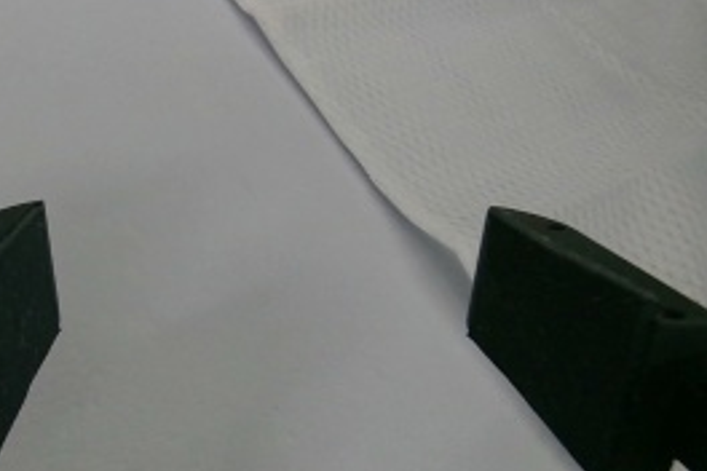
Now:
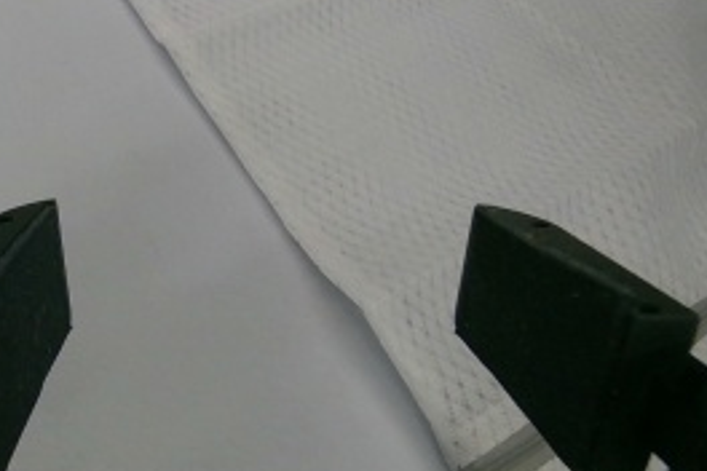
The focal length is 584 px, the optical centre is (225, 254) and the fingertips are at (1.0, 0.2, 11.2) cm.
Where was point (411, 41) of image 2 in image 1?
[473, 41]
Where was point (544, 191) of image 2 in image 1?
[599, 179]
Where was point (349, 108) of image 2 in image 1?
[422, 90]
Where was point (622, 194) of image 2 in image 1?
[665, 189]
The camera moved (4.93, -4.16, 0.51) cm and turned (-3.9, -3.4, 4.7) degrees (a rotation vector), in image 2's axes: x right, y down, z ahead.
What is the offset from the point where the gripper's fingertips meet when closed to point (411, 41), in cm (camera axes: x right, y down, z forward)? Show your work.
Match in image 1: (473, 41)
Lens distortion: small
With the camera's turn undone = (473, 41) rotated by (3.9, 3.4, -4.7) degrees = (502, -34)
Disparity in x = 502 - 411 = 91 px
Pixels from centre = 502 - 225 = 277 px
Depth = (focal length · move right - pixels from centre · move ahead) / disparity = (584 · 4.93 - 277 · 0.51) / 91 = (2879.12 - 141.27) / 91 = 2737.85 / 91 = 30.1 cm
Right of the camera ≈ 9.7 cm
Down from the camera ≈ -11.1 cm
From the fingertips = (right, down, depth) - fingertips = (9.7, -11.1, 30.1) - (1.0, 0.2, 11.2) = (8.7, -11.3, 18.9) cm
Between the fingers? no
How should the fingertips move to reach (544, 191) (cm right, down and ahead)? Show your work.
Match in image 1: (599, 179)
Lens distortion: small
With the camera's turn undone = (599, 179) rotated by (3.9, 3.4, -4.7) degrees = (646, 100)
Disparity in x = 646 - 544 = 102 px
Pixels from centre = 646 - 225 = 421 px
Depth = (focal length · move right - pixels from centre · move ahead) / disparity = (584 · 4.93 - 421 · 0.51) / 102 = (2879.12 - 214.71) / 102 = 2664.41 / 102 = 26.1 cm
Right of the camera ≈ 14.4 cm
Down from the camera ≈ -2.9 cm
From the fingertips = (right, down, depth) - fingertips = (14.4, -2.9, 26.1) - (1.0, 0.2, 11.2) = (13.4, -3.1, 14.9) cm
Between the fingers? no
